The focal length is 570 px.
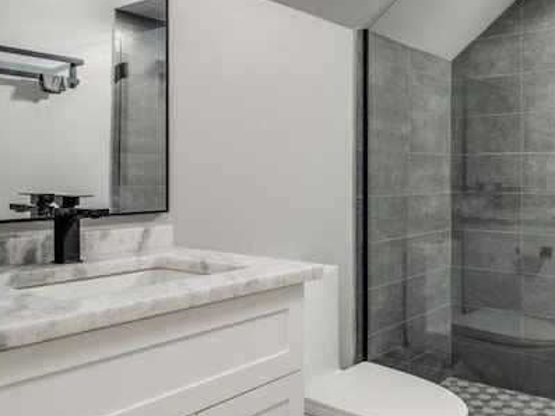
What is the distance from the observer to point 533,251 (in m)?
2.44

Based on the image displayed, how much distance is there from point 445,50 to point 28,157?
1884 mm

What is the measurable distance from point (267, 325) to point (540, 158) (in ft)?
5.77

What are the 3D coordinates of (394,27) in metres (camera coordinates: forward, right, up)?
(2.48, 0.52, 0.81)

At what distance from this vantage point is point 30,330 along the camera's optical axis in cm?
85

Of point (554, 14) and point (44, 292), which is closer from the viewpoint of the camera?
point (44, 292)

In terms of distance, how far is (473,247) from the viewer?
260cm

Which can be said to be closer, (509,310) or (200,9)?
(200,9)

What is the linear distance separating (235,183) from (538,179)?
1.39 meters

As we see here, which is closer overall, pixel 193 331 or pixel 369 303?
pixel 193 331

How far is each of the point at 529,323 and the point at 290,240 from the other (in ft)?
3.84

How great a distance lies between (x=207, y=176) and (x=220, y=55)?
15.5 inches

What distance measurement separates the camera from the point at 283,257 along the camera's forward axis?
6.96ft

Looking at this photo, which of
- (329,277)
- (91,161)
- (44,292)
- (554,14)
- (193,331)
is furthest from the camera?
(554,14)

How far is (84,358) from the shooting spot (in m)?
0.93

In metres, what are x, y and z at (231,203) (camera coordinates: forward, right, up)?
(1.92, -0.15, 0.02)

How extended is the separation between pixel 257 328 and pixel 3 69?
82cm

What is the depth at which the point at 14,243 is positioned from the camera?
54.9 inches

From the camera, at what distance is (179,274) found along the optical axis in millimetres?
1495

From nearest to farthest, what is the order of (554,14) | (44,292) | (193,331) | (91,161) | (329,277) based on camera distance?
(193,331)
(44,292)
(91,161)
(329,277)
(554,14)

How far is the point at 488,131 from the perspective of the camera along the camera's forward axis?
2.54 metres

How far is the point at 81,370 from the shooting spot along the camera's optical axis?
0.93 meters

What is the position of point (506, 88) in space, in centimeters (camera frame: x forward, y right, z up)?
(248, 104, 54)
